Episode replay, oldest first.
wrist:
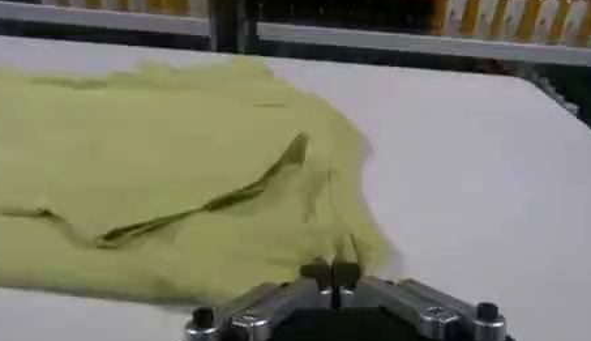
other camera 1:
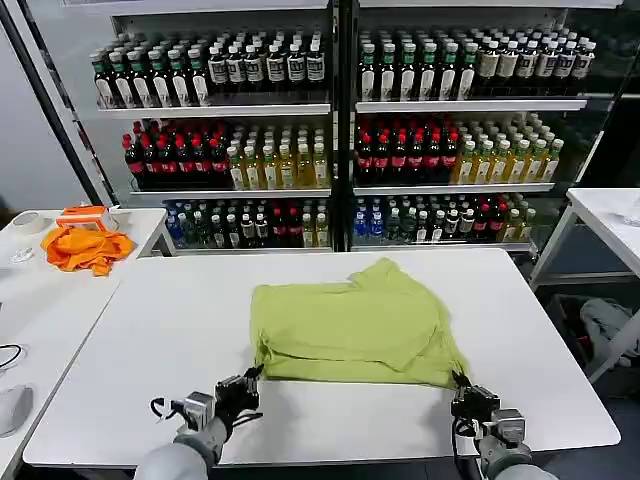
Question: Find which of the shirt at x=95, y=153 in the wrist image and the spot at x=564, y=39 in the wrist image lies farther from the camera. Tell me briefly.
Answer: The spot at x=564, y=39 in the wrist image is the farther one.

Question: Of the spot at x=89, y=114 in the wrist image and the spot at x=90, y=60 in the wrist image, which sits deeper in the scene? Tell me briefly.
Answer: The spot at x=90, y=60 in the wrist image lies farther out.

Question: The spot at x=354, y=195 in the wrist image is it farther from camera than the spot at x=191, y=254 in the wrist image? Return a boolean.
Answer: true

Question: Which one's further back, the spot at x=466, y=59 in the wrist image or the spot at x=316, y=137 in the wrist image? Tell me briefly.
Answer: The spot at x=466, y=59 in the wrist image is more distant.

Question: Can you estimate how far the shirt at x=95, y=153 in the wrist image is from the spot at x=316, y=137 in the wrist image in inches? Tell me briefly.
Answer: I get 6.9 inches.

